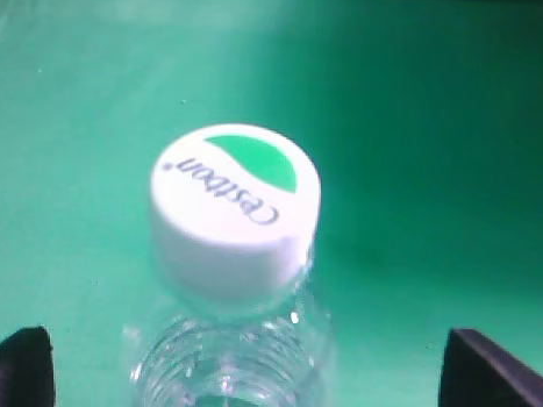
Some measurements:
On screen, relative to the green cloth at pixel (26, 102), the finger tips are lower.
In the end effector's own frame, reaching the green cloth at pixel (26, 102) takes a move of 160 mm left, 2 mm up and 319 mm forward.
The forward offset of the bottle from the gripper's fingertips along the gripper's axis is 17 mm.
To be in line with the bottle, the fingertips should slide 4 mm left.
